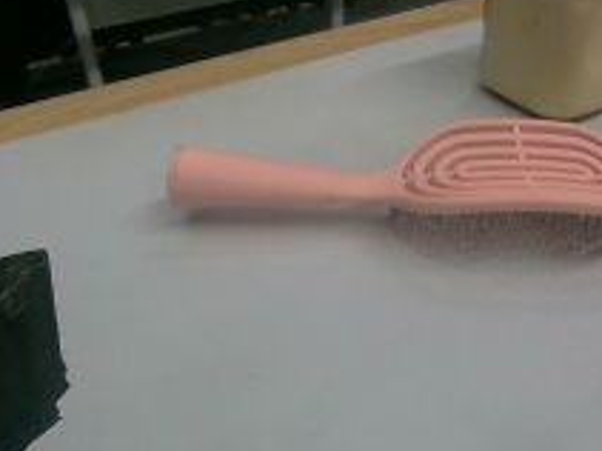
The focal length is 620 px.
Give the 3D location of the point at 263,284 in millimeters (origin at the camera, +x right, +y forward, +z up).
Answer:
(-16, 275, -26)

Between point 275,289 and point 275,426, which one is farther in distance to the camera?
point 275,289

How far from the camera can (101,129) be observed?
39.9 cm

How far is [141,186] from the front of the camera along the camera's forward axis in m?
0.34

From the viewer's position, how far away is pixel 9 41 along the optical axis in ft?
5.12

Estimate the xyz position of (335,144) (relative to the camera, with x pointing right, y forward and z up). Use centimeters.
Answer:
(2.0, 37.0, 4.8)

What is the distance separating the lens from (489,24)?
0.39 m

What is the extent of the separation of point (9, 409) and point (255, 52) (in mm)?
499

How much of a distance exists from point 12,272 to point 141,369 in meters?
0.17

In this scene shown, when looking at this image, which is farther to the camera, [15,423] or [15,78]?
[15,78]

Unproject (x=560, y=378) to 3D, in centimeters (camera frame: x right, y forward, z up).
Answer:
(9.6, 22.6, -5.7)

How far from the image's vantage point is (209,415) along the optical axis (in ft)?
0.72

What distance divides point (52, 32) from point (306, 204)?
5.366ft

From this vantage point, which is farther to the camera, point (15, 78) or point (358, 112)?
point (15, 78)

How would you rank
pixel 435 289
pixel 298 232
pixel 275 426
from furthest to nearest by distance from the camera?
pixel 298 232 > pixel 435 289 > pixel 275 426

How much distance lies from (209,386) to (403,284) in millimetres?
95

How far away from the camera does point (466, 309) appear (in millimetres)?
256

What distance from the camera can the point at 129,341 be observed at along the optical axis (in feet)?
0.82

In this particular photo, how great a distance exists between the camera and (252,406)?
22.3 cm

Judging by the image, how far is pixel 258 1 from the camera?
1.88m

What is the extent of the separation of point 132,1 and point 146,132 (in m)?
1.45

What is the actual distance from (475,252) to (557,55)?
142 mm

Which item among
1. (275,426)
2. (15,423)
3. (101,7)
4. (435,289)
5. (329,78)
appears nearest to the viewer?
(15,423)
